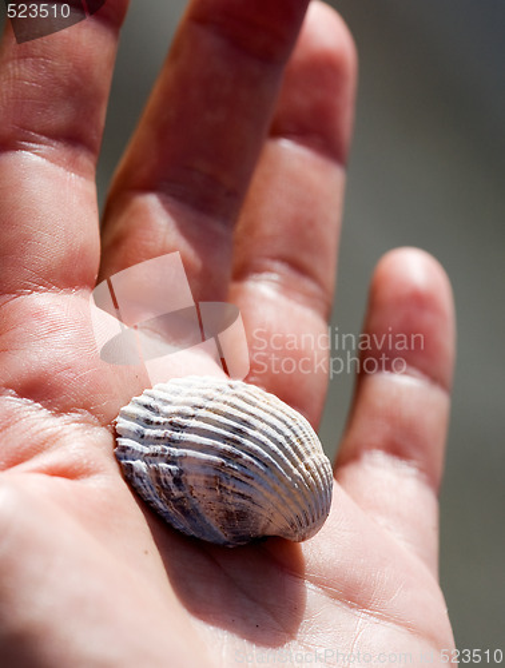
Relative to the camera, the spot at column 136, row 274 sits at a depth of 8.1 inches.
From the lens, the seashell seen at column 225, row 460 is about 7.0 inches away.
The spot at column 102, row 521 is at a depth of 6.5 inches.
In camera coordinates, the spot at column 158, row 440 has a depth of 7.2 inches.
